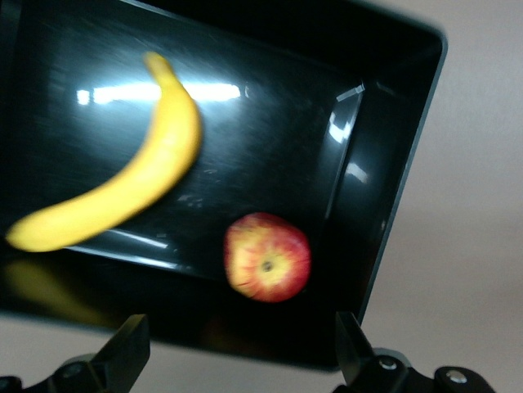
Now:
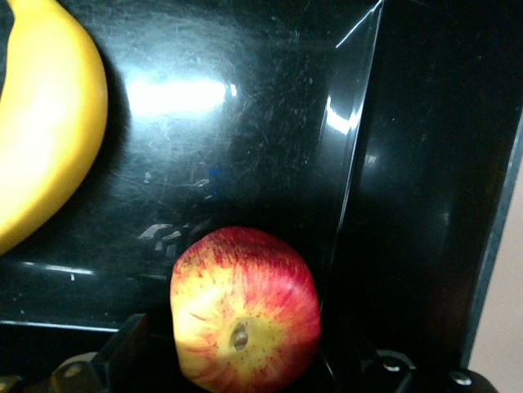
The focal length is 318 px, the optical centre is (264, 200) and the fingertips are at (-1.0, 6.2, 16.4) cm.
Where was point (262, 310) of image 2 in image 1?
[280, 252]
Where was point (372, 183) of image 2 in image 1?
[349, 187]
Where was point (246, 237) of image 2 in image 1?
[272, 217]
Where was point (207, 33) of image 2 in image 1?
[256, 98]
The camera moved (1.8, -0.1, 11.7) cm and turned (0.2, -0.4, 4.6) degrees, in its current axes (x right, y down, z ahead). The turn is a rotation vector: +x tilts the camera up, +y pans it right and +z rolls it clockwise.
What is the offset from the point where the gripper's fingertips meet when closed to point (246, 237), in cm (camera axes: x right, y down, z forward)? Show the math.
In image 1: (272, 217)
Lens distortion: small
Corrected for the turn = (272, 217) rotated by (-0.2, 0.4, -4.6) degrees = (276, 217)
Parallax in x = 276 − 246 = 30 px
Pixels from centre = 276 − 264 = 12 px
Depth = (focal length × move right − pixels from centre × move ahead) / parallax = (318 × 1.8 − 12 × 11.7) / 30 = (572.4 − 140.4) / 30 = 432 / 30 = 14.4 cm
Right of the camera = (x − centre x) × depth / focal length = (246 − 264) × 14.4 / 318 = -0.8 cm
Down from the camera = (y − centre y) × depth / focal length = (237 − 200) × 14.4 / 318 = 1.7 cm
From the fingertips = (right, down, depth) − fingertips = (-0.8, 1.7, 14.4) − (-1.0, 6.2, 16.4) = (0.2, -4.5, -2.0) cm
Between the fingers? no
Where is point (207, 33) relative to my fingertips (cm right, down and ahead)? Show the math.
In image 1: (256, 98)
Lens distortion: small
Corrected for the turn = (256, 98) rotated by (-0.2, 0.4, -4.6) degrees = (250, 100)
Parallax in y = 100 − 33 = 67 px
Pixels from centre = 100 − 200 = -100 px
Depth = (focal length × move down − pixels from centre × move ahead) / parallax = (318 × (-0.1) − (-100) × 11.7) / 67 = (-31.8 − (-1170)) / 67 = 1138.2 / 67 = 17.0 cm
Right of the camera = (x − centre x) × depth / focal length = (207 − 264) × 17.0 / 318 = -3.0 cm
Down from the camera = (y − centre y) × depth / focal length = (33 − 200) × 17.0 / 318 = -8.9 cm
From the fingertips = (right, down, depth) − fingertips = (-3.0, -8.9, 17.0) − (-1.0, 6.2, 16.4) = (-2.0, -15.1, 0.6) cm
Between the fingers? no
